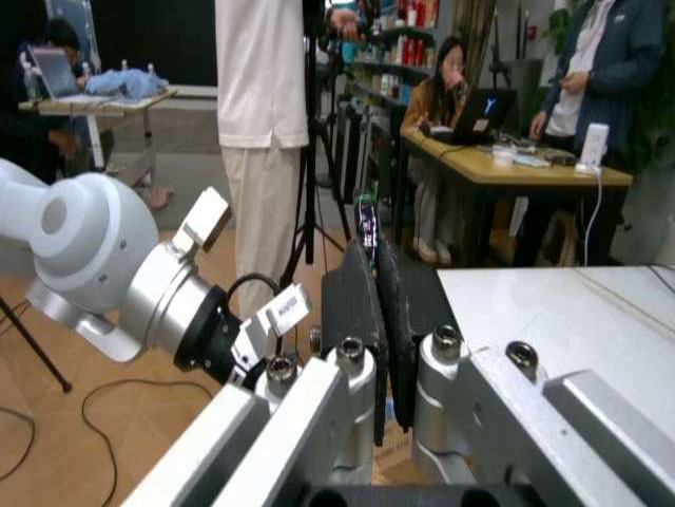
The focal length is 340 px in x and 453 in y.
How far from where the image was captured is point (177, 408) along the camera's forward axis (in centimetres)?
146.3

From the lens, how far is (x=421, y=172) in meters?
2.34

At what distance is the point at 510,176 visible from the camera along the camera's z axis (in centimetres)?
143.7

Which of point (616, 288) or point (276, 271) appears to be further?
point (276, 271)

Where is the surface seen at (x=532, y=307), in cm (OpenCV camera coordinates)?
(34.6, 6.8, 59.6)

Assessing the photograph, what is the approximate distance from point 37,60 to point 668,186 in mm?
4241

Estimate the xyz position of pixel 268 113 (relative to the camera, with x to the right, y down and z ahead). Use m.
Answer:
(-0.202, -0.324, 1.033)

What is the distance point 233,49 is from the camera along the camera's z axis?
1.00 metres

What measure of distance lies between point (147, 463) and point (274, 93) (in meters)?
1.12

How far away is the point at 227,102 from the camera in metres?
1.04

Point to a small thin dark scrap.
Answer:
(367, 216)

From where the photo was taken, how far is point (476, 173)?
4.751ft

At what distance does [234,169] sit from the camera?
1.08 m

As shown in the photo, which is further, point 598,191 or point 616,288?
point 598,191

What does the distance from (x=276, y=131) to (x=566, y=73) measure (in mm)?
1864

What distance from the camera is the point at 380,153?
3.01 m

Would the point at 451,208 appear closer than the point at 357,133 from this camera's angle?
Yes

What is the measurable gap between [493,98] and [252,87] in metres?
1.37
